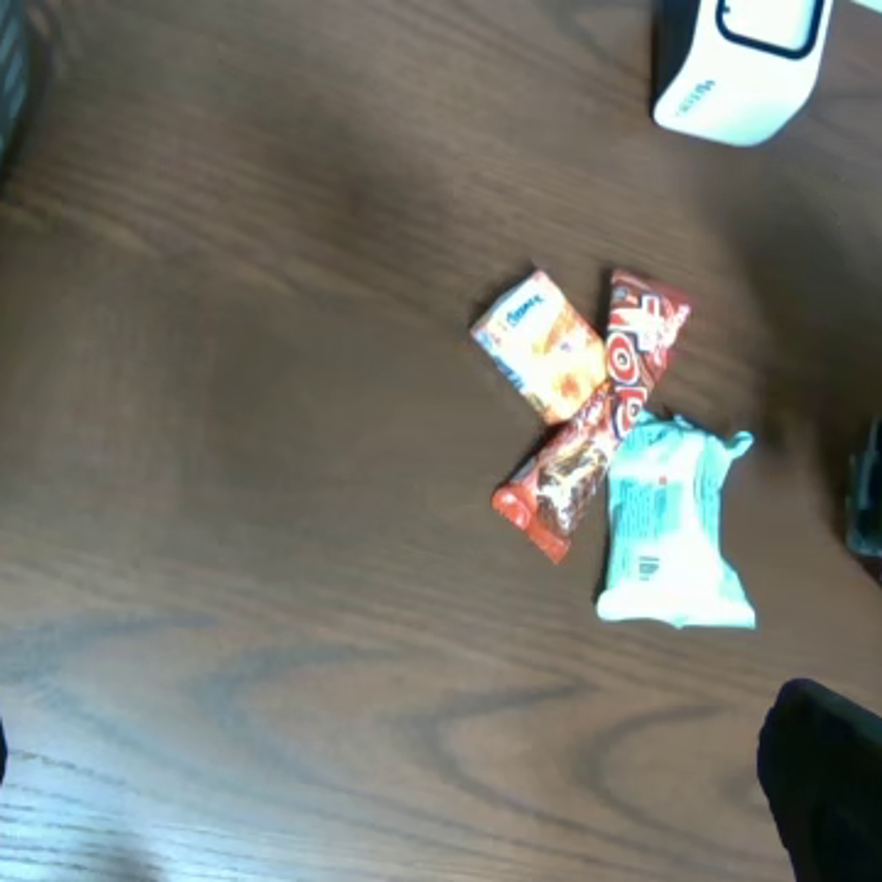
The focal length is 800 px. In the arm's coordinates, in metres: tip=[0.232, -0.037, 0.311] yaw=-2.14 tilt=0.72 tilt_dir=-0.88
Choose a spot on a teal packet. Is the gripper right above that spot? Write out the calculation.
Teal packet: pixel (672, 584)
Going straight down, the gripper lands at: (206, 645)
Offset right in the image ≈ 0.244 m
Offset up in the image ≈ 0.035 m
Image right, in the arm's axes = (cos(yaw), sin(yaw)) = (cos(-2.14), sin(-2.14)) = (-0.539, -0.842)
Image up, in the arm's axes = (-sin(yaw), cos(yaw)) = (0.842, -0.539)
Move = offset right × image right + offset up × image up = 0.244 × (-0.539, -0.842) + 0.035 × (0.842, -0.539) = (-0.102, -0.224) m
Target = tip + move = (0.232, -0.037) + (-0.102, -0.224) = (0.130, -0.261) m
Length of the move = √((-0.102)² + (-0.224)²) = 0.246 m
Lined up (within 0.02 m)? 0.246 ≥ 0.02, so no
